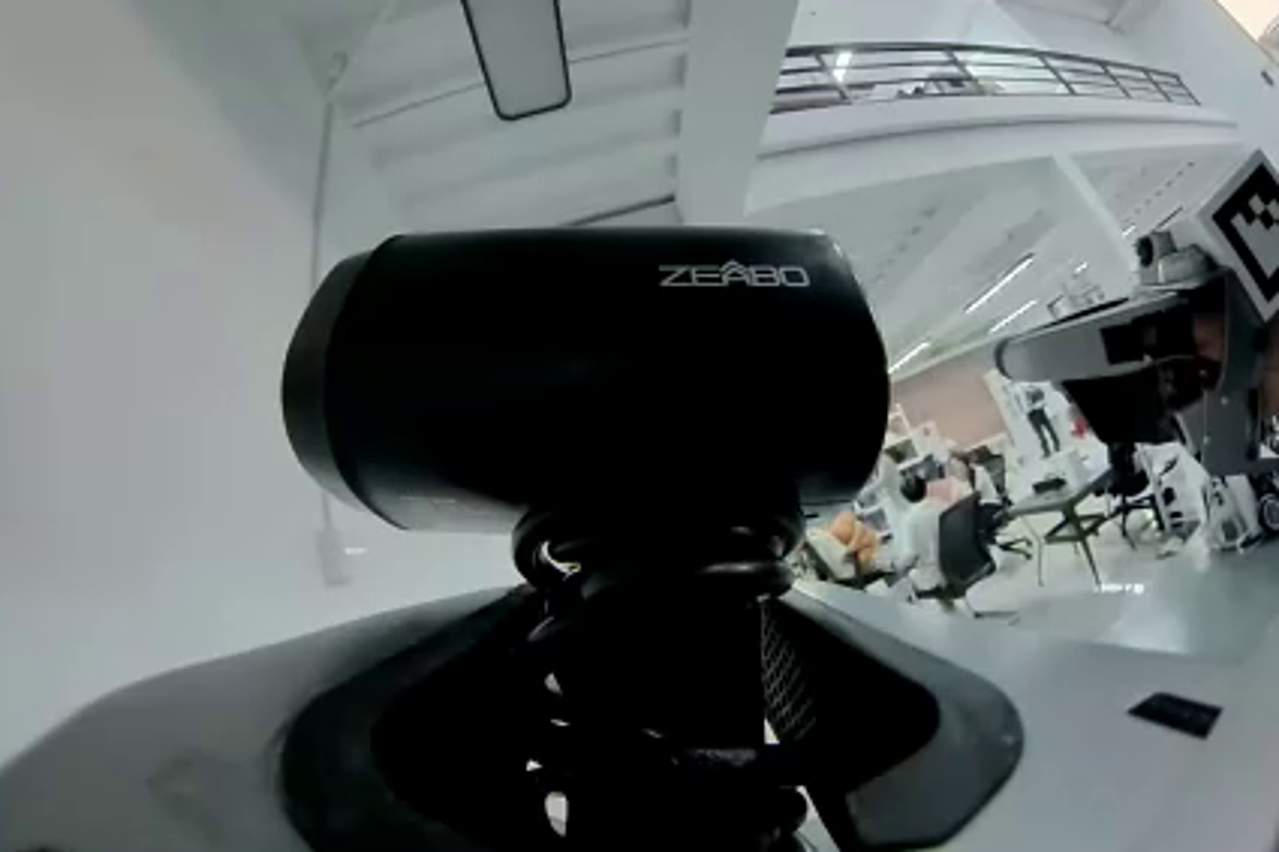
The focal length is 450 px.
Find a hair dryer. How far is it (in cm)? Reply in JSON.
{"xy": [591, 386], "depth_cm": 9.6}
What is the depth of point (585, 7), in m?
1.001
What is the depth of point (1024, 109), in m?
1.939
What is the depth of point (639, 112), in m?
1.420
